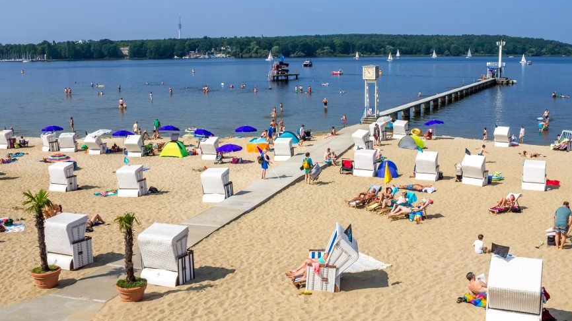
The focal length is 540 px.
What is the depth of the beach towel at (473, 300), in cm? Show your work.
Endpoints: (462, 297), (486, 298)
Physical size ≈ 40.1 cm
Size in the image = √((486 - 462)² + (298 - 297)²) = 24 px
Depth = focal length · physical size / size in the image = 540 · 40.1 / 24 = 902.2 cm
